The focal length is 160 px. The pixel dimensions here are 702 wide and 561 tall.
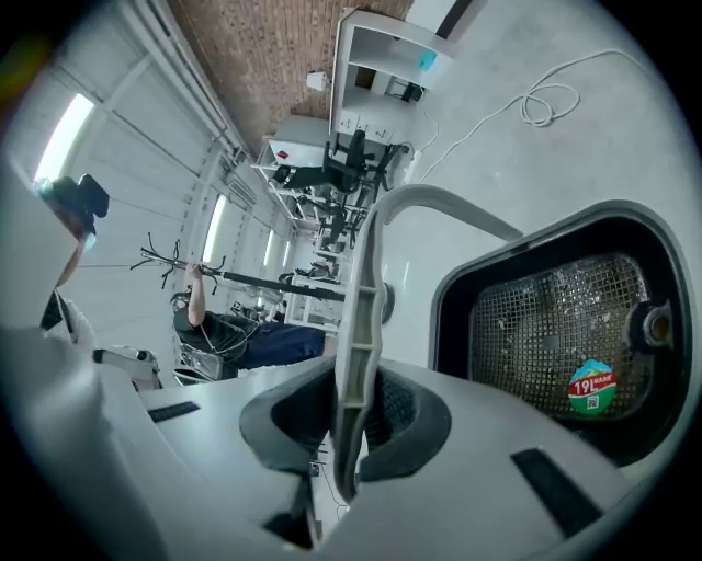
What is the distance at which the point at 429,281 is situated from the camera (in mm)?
629

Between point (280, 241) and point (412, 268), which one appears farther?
point (280, 241)

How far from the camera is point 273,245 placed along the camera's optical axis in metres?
4.768

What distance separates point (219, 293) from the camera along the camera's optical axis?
337.2 cm

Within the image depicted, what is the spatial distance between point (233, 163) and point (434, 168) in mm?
3501

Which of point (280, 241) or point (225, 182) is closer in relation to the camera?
point (225, 182)

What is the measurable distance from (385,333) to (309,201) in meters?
2.387

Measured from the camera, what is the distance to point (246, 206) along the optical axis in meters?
3.522

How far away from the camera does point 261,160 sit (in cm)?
213.8

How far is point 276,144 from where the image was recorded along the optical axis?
5.496 ft

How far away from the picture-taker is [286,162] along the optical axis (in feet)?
6.689

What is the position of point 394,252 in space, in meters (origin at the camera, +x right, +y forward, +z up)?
(0.291, 1.060, 0.158)

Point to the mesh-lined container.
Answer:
[554,319]

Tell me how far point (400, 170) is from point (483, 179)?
98.5 centimetres

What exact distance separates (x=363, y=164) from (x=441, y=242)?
116.4 cm

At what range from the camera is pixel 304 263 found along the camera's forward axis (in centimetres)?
468.1

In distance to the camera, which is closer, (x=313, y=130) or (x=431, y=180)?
(x=431, y=180)

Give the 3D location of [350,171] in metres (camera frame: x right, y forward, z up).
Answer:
(0.002, 1.187, 0.840)
